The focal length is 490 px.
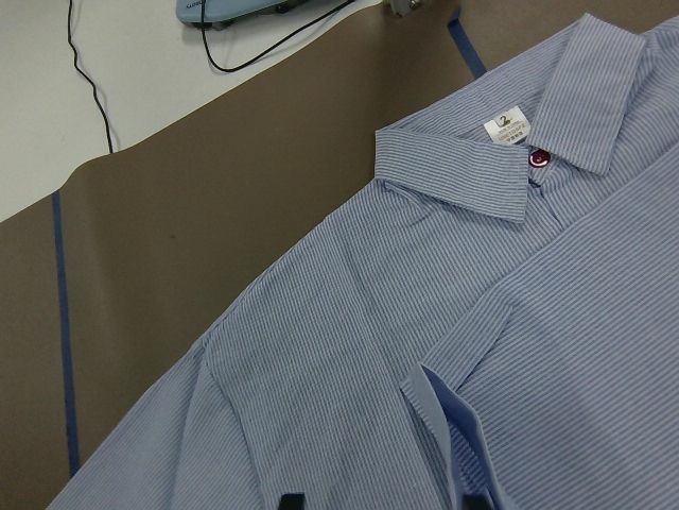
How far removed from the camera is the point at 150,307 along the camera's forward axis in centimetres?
39.9

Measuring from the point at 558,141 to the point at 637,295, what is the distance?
10.7 cm

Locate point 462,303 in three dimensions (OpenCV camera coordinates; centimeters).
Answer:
(7.6, 3.1, 31.0)

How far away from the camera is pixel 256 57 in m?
0.60

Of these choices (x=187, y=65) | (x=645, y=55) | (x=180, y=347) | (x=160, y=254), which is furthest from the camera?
(x=187, y=65)

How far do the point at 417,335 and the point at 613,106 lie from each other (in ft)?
0.62

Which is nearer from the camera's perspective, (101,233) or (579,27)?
(579,27)

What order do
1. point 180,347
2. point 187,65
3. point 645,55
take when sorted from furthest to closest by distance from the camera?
point 187,65
point 180,347
point 645,55

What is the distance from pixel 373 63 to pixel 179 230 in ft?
0.70

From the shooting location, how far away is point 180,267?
1.320 ft

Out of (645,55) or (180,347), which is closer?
(645,55)

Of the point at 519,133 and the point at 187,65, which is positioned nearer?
the point at 519,133

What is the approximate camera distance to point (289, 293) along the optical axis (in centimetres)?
35.8

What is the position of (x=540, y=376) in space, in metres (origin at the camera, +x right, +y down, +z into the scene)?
(0.114, 0.070, 0.279)

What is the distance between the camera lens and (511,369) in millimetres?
285

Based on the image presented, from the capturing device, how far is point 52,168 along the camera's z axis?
0.68 meters

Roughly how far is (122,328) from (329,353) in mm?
185

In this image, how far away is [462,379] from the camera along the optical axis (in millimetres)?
293

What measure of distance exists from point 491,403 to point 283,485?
140mm

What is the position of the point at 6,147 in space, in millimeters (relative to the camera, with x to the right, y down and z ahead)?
(-500, -159, 732)

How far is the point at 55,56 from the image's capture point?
0.77 m

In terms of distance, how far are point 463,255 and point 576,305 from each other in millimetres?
73

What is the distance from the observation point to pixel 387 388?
0.31 m
